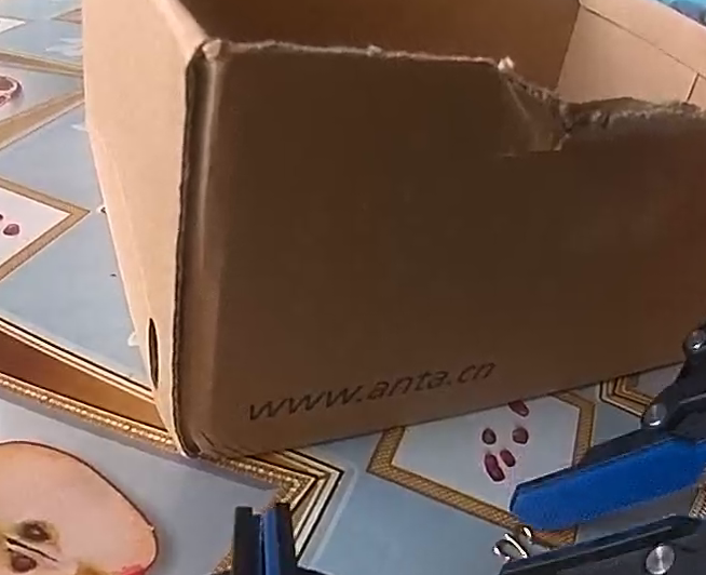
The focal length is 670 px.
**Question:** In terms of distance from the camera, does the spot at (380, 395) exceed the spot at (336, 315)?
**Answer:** yes

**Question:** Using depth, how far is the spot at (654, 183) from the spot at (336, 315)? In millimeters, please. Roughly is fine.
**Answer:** ~95 mm

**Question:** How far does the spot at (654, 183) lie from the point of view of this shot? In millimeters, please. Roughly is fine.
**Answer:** ~167 mm

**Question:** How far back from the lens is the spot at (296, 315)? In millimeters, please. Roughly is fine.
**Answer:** ~149 mm

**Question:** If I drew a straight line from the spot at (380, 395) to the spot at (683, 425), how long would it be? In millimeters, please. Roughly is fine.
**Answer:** ~83 mm

